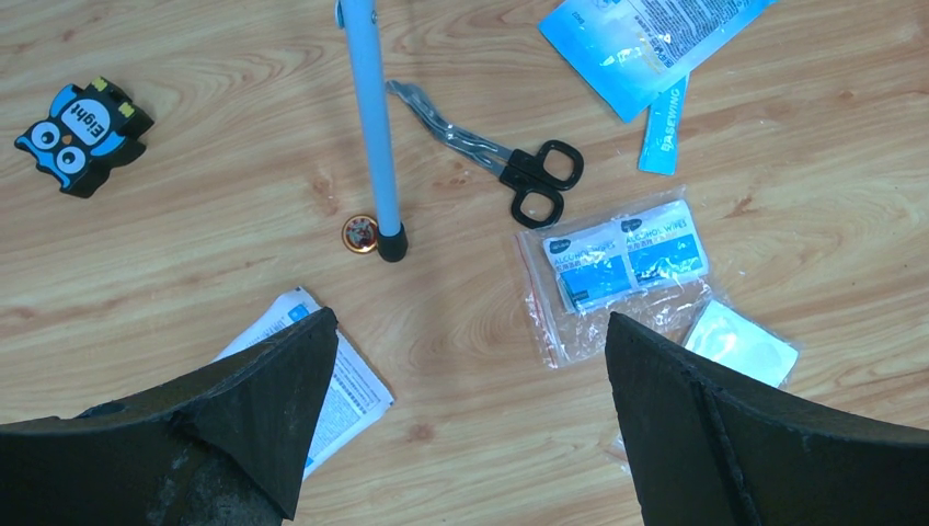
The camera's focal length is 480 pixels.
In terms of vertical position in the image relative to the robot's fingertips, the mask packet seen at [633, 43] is further up.
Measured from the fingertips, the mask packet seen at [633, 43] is 26 centimetres away.
